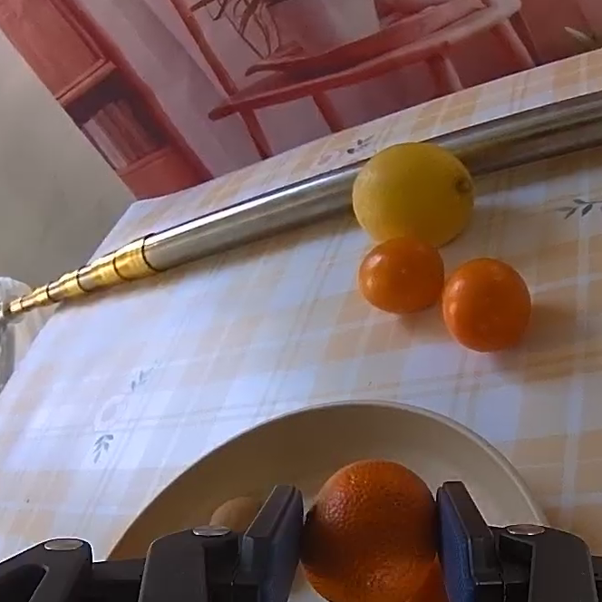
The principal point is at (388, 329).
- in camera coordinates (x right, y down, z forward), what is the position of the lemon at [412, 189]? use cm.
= (2.0, -7.1, 31.2)
